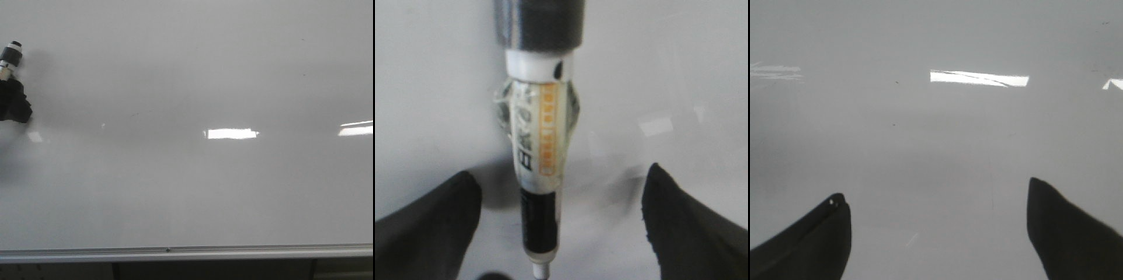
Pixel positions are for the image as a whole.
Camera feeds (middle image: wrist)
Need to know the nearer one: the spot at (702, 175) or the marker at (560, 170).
The marker at (560, 170).
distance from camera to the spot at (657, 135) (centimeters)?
12.7 cm.
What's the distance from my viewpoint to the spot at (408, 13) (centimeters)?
8.7 cm.
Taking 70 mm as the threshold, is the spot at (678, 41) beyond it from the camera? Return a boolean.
True
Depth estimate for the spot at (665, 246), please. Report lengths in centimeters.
9.6 cm.
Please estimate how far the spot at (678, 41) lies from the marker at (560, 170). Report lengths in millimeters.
64 mm.
